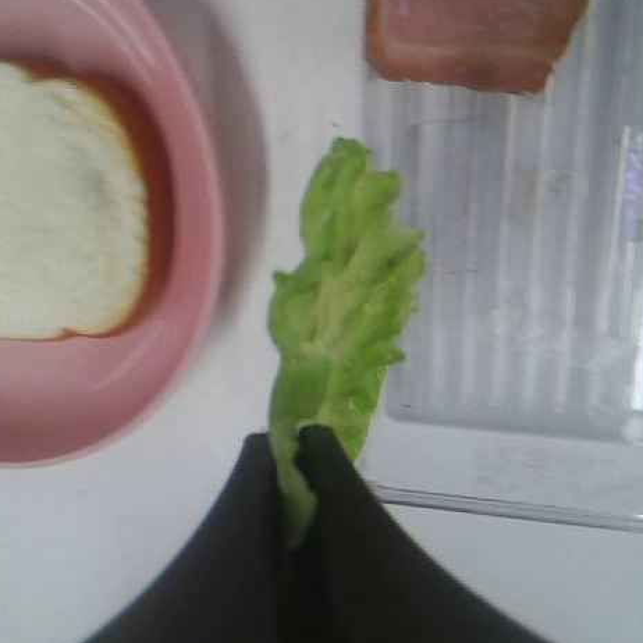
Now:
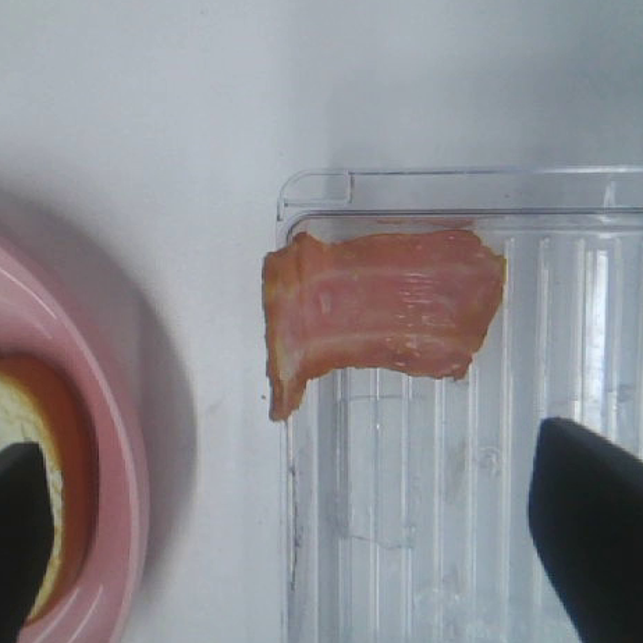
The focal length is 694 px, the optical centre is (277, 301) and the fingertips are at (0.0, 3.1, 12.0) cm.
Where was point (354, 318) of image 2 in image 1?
[431, 29]
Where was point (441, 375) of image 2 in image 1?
[520, 88]
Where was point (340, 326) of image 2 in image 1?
[417, 35]
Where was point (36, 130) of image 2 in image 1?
out of view
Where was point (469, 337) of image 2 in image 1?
[551, 46]
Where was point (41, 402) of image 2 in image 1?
[119, 112]
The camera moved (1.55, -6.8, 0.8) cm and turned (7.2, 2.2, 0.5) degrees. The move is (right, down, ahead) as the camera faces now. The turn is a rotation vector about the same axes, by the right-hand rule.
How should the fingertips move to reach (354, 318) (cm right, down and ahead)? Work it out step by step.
Same point in image 1: (431, 29)
Lens distortion: small
With the camera's turn undone = (431, 29) rotated by (-7.2, -2.2, -0.5) degrees = (396, 126)
Parallax in y = 126 - 318 = -192 px
Pixels from centre = 126 - 301 = -175 px
Depth = (focal length * move down - pixels from centre * move ahead) / parallax = (694 * (-6.8) - (-175) * 0.8) / (-192) = (-4719.2 - (-140)) / (-192) = -4579.2 / (-192) = 23.8 cm
Right of the camera = (x - centre x) * depth / focal length = (354 - 277) * 23.8 / 694 = 2.6 cm
Down from the camera = (y - centre y) * depth / focal length = (318 - 301) * 23.8 / 694 = 0.6 cm
From the fingertips = (right, down, depth) - fingertips = (2.6, 0.6, 23.8) - (0.0, 3.1, 12.0) = (2.6, -2.5, 11.8) cm
Would closing now pinch that exact spot? no
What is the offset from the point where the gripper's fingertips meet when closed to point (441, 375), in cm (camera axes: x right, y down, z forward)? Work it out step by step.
Same point in image 1: (520, 88)
Lens distortion: small
With the camera's turn undone = (520, 88) rotated by (-7.2, -2.2, -0.5) degrees = (482, 180)
Parallax in y = 180 - 375 = -195 px
Pixels from centre = 180 - 301 = -121 px
Depth = (focal length * move down - pixels from centre * move ahead) / parallax = (694 * (-6.8) - (-121) * 0.8) / (-195) = (-4719.2 - (-96.8)) / (-195) = -4622.4 / (-195) = 23.7 cm
Right of the camera = (x - centre x) * depth / focal length = (441 - 277) * 23.7 / 694 = 5.6 cm
Down from the camera = (y - centre y) * depth / focal length = (375 - 301) * 23.7 / 694 = 2.5 cm
From the fingertips = (right, down, depth) - fingertips = (5.6, 2.5, 23.7) - (0.0, 3.1, 12.0) = (5.6, -0.6, 11.7) cm
Would closing now pinch that exact spot? no
